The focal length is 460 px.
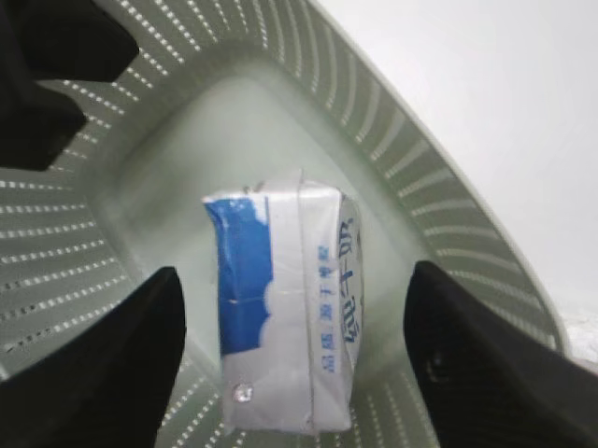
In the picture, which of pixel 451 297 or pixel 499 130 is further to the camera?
pixel 499 130

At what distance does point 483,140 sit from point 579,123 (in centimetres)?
5.4

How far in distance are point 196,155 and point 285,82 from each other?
2.75 inches

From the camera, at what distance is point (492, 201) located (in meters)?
0.27

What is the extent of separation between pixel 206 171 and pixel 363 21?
0.13 m

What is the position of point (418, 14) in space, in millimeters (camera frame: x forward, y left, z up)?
(277, -70, 116)

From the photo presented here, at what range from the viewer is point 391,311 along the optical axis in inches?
10.78

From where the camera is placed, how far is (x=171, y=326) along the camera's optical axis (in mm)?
109

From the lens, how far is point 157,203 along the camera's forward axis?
0.941ft

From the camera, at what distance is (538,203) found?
0.27m

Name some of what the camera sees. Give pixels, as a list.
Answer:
- milk (285, 309)

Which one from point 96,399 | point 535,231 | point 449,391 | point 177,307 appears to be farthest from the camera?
point 535,231

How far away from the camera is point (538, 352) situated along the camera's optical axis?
0.08 meters

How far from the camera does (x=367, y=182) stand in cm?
26.2

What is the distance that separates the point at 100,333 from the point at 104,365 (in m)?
0.01

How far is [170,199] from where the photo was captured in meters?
0.29

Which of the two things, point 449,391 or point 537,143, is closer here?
point 449,391

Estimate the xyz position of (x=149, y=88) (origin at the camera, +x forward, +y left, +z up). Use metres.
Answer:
(0.265, 0.087, 0.068)
